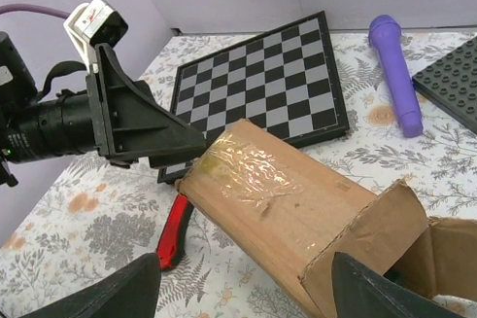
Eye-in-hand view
> Seen from the wrist camera, is moving the box @ (290, 210) toward the red-handled cutter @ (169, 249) a move to the right or to the left?
a) right
b) left
b)
> To get to the red-handled cutter, which way along the depth axis does the box @ (290, 210) move, closer to the camera or farther from it?
a) closer
b) farther
b)
